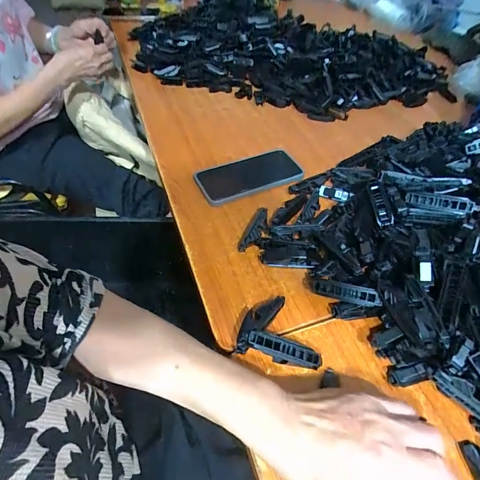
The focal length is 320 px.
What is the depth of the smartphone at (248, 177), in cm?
50.6
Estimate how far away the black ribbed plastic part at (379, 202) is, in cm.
43.1
